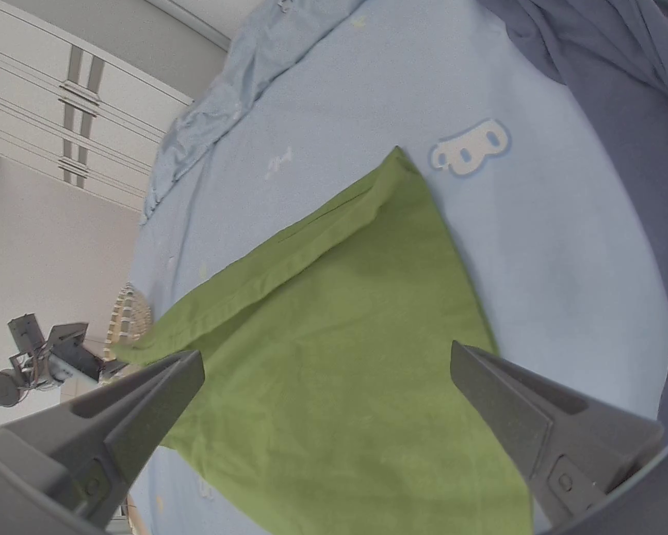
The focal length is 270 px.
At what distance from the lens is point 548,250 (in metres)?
0.111

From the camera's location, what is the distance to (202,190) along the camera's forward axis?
50.8 cm

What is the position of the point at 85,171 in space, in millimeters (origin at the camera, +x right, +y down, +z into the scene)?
(-1874, -649, 1440)

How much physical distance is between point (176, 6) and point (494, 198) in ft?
5.749

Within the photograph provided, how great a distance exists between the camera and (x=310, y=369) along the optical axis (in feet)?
0.599

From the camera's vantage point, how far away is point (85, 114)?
0.959m

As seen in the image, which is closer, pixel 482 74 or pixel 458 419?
pixel 458 419

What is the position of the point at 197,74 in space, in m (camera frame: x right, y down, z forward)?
(-0.683, -0.937, 1.011)

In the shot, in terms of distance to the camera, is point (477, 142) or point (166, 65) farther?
point (166, 65)

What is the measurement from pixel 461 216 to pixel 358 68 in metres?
0.218

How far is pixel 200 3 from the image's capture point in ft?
2.875

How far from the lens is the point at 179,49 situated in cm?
93.9

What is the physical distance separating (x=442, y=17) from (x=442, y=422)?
1.035ft

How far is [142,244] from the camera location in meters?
0.952

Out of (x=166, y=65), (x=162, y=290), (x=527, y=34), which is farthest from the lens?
(x=166, y=65)

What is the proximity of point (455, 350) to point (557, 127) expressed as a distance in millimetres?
134

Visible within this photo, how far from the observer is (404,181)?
0.551 ft

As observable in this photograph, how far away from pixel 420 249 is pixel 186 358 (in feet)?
0.434

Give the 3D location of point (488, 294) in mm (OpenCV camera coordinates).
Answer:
(79, 16, 129)

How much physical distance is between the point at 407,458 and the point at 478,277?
0.102 metres

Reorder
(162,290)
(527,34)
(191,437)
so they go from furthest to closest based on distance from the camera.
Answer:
(162,290)
(191,437)
(527,34)

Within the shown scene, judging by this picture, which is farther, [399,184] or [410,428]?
[399,184]

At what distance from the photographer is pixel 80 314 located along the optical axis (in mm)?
2293
